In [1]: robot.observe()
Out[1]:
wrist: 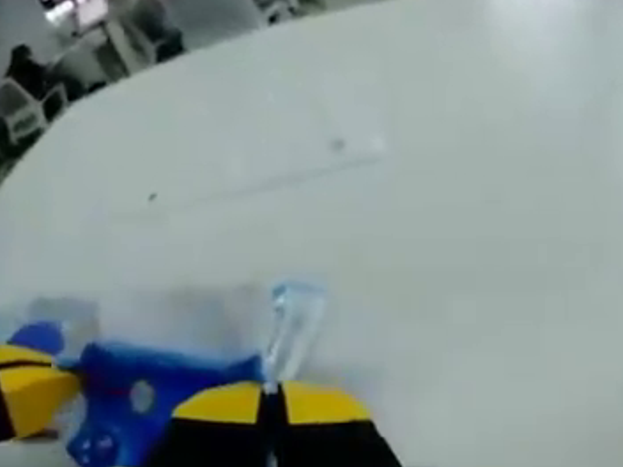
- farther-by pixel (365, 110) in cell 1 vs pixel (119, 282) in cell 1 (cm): 9
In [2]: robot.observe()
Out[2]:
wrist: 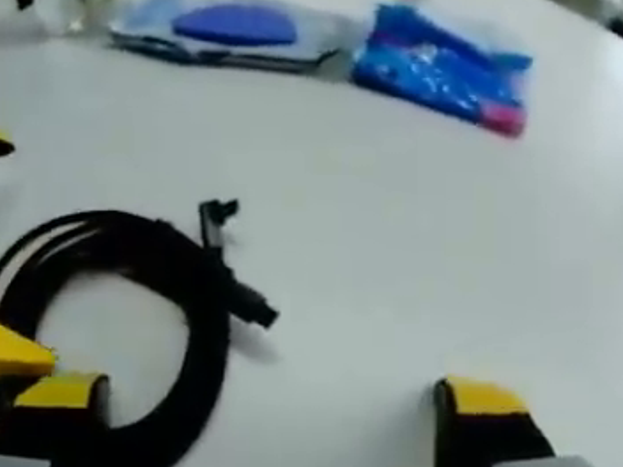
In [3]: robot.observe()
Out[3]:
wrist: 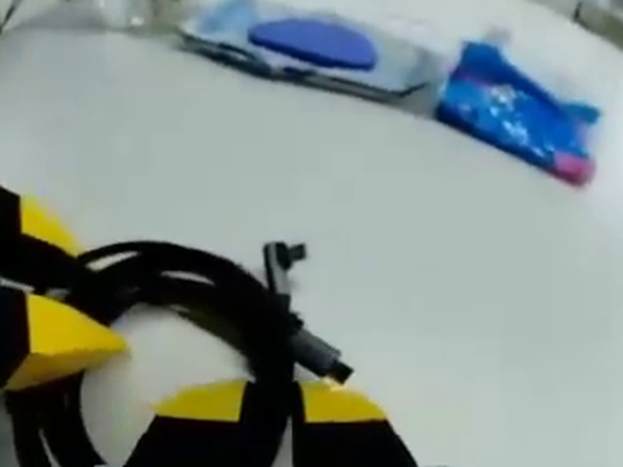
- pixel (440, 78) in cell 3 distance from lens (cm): 23
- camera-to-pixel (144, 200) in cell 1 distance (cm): 38
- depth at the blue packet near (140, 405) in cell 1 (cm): 14
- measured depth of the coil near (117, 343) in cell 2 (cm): 12
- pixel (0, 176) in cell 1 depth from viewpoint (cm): 286
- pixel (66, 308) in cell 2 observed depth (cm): 13
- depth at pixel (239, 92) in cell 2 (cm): 23
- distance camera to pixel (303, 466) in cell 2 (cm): 11
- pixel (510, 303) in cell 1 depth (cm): 20
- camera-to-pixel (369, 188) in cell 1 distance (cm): 30
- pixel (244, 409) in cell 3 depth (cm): 8
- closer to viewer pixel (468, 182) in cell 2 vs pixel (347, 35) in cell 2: pixel (468, 182) in cell 2
